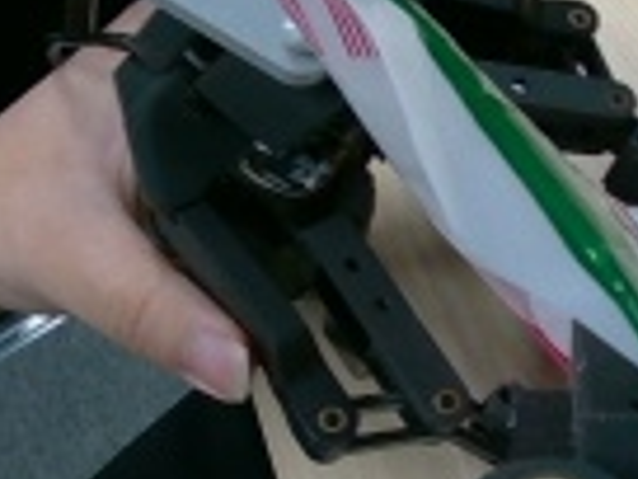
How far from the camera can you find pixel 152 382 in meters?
1.293

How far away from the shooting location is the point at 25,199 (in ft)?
0.841

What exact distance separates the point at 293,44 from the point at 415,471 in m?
0.138

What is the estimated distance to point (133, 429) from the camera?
126.2 cm

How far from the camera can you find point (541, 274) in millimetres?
92

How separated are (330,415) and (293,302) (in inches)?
0.97

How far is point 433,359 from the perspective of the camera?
7.75 inches

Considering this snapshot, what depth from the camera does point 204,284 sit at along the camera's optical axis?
0.726 feet

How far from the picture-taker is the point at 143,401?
4.212 feet

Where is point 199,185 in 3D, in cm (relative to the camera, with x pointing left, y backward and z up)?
(2.1, -20.6, 1.0)

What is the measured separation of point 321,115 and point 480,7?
0.059m

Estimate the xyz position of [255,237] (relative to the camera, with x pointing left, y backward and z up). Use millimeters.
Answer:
(11, -209, 0)

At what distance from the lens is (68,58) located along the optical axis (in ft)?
0.843

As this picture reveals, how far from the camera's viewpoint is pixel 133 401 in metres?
1.291

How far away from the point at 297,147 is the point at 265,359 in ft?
0.141

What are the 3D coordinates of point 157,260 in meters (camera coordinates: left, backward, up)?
(0.033, -0.233, -0.005)
